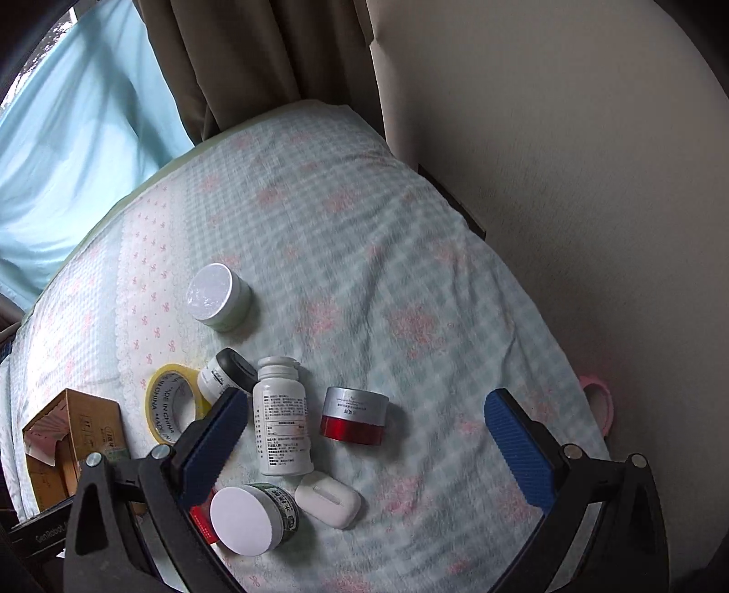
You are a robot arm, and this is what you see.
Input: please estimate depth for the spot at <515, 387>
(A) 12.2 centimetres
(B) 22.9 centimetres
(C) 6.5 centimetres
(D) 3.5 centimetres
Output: (B)
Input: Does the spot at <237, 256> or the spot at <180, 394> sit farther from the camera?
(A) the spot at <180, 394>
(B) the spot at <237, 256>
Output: (B)
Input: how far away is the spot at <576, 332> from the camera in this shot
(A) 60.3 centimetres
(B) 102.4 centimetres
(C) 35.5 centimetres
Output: (C)
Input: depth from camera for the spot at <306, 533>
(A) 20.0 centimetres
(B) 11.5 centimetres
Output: (A)
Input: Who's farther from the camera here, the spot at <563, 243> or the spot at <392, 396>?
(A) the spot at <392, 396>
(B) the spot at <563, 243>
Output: (B)
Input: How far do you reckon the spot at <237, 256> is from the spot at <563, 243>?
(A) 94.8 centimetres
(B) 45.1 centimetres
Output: (B)
